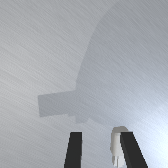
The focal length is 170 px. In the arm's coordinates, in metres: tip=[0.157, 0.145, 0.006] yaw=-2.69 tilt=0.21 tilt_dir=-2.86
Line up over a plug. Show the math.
Plug: at (117, 146)
Spot straight below the gripper: (94, 120)
Error right in the image: about 0.020 m
Error up in the image: about -0.023 m
Image right, in the arm's axes = (cos(yaw), sin(yaw)) = (cos(-2.69), sin(-2.69)) = (-0.900, -0.436)
Image up, in the arm's axes = (-sin(yaw), cos(yaw)) = (0.436, -0.900)
Move = error right * image right + error up * image up = 0.020 * (-0.900, -0.436) + (-0.023) * (0.436, -0.900) = (-0.028, 0.012) m
New position = tip + move = (0.157, 0.145) + (-0.028, 0.012) = (0.129, 0.157) m
Distance to move = sqrt((-0.028)^2 + 0.012^2) = 0.030 m
Lined up already (within 0.02 m)? 0.030 >= 0.02, so no
